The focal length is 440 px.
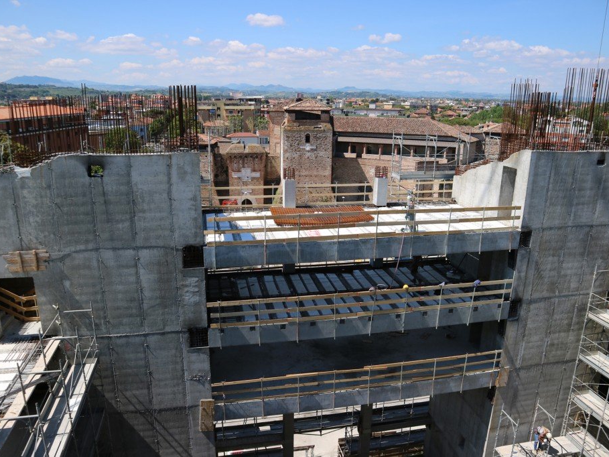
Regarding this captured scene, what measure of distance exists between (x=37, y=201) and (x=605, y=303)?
1698cm

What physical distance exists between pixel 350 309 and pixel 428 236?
324 cm

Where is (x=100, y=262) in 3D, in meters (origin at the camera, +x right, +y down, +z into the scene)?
(-5.02, 0.83, 10.62)

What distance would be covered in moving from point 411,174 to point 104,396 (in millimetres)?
16260

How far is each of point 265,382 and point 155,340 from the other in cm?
367

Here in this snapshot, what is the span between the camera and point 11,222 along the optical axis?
10.0m

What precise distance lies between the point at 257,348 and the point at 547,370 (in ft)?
31.5

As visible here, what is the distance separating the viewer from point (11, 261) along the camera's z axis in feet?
33.0

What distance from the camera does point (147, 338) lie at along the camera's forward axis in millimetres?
11239

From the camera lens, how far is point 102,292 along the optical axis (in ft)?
35.3

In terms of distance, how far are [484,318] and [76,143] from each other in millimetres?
12902

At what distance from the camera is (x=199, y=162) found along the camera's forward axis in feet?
34.6

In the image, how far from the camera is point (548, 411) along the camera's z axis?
604 inches

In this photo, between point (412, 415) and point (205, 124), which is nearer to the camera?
point (412, 415)

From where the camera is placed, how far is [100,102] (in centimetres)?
1263

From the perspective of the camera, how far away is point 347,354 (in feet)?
48.8

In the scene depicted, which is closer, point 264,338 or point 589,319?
point 264,338

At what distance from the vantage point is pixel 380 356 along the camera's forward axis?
1489 centimetres

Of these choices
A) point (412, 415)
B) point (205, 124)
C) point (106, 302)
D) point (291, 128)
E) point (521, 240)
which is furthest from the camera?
point (205, 124)

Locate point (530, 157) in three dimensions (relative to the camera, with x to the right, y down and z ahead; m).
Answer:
(6.44, -2.04, 12.71)

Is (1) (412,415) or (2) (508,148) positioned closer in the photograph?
(2) (508,148)

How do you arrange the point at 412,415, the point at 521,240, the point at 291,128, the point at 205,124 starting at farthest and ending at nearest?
the point at 205,124 → the point at 291,128 → the point at 412,415 → the point at 521,240

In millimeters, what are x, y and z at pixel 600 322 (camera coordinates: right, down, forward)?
(9294, 2957, 14045)
